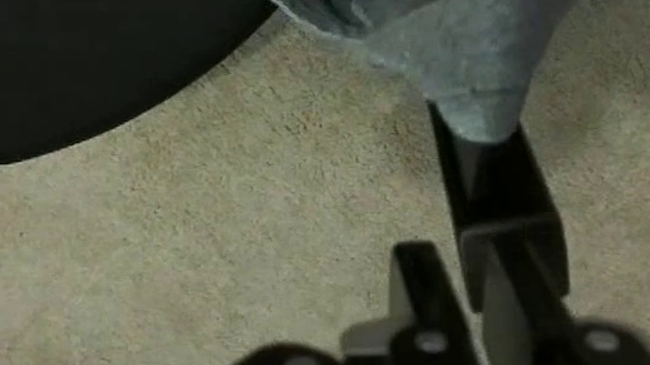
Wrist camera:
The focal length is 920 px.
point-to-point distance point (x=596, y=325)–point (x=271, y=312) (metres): 1.29
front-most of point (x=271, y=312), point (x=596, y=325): point (x=596, y=325)
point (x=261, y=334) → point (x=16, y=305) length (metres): 0.42
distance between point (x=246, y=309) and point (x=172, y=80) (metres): 0.75
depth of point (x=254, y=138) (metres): 1.27
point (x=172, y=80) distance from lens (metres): 0.72
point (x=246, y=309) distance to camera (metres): 1.41
